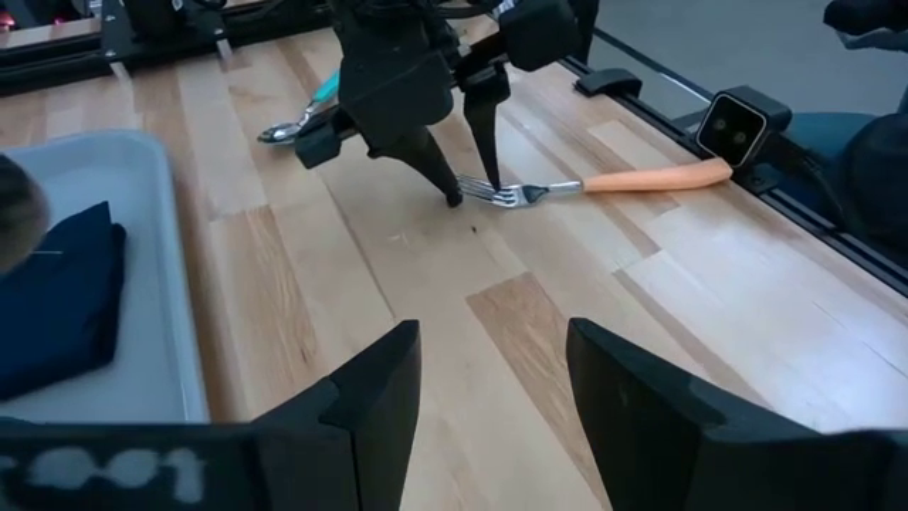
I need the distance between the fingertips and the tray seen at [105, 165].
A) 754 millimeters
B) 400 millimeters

B)

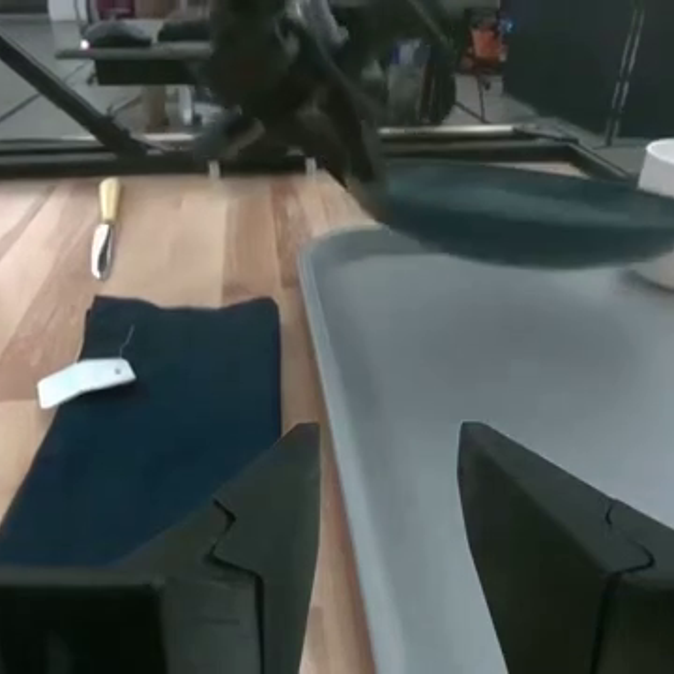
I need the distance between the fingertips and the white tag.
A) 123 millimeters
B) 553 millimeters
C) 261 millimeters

C)

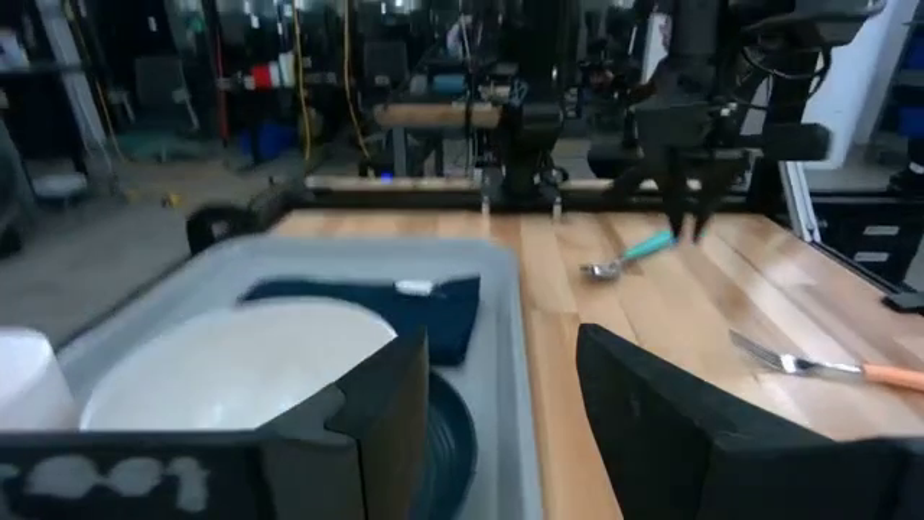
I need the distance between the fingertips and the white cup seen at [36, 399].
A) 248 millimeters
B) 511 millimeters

A)

